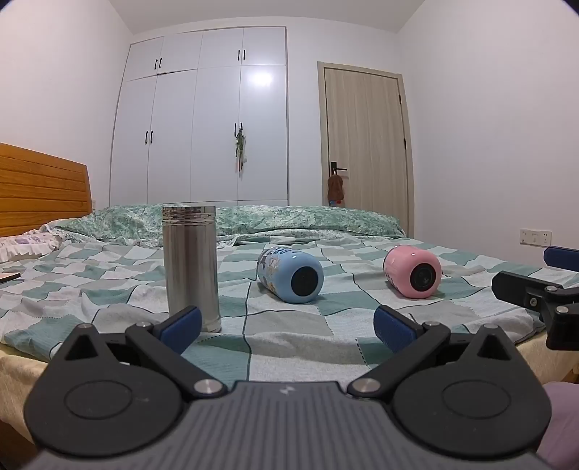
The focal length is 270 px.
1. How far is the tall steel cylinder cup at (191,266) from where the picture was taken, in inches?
roughly 10.9 in
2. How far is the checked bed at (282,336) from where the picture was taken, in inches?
roughly 9.5 in
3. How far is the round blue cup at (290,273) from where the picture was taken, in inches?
roughly 15.7 in
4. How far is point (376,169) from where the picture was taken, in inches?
roughly 95.8 in
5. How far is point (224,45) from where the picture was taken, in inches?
roughly 86.0 in
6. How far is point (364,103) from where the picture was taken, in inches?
roughly 93.2 in
